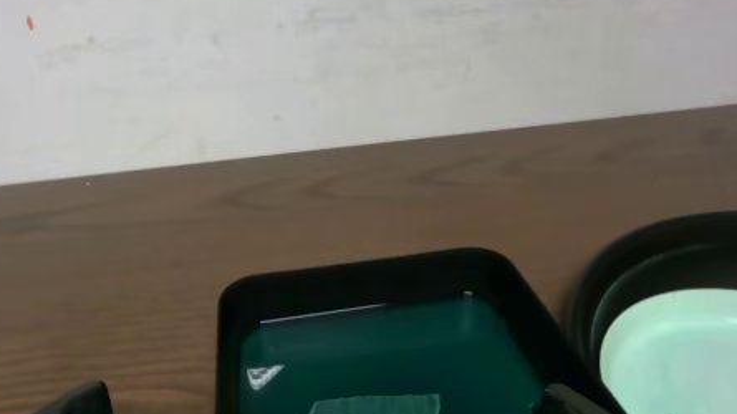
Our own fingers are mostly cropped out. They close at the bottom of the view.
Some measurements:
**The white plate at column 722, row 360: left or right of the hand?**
right

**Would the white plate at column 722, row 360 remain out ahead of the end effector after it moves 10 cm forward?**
yes

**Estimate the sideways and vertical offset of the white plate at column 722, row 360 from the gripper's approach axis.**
right: 23.0 cm; down: 13.4 cm

